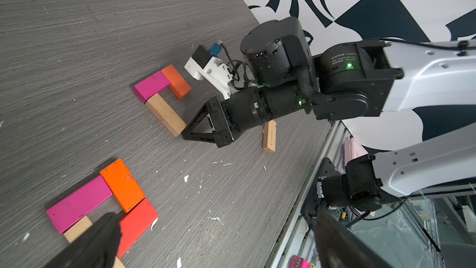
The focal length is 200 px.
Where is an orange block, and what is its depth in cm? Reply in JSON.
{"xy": [117, 175], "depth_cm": 26.6}
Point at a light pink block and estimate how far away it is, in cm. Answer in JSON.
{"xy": [86, 198], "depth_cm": 24.0}
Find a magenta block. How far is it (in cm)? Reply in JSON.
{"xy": [155, 83], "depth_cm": 35.7}
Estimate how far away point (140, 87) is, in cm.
33.8
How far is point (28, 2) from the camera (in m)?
0.311
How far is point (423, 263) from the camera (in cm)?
60.8
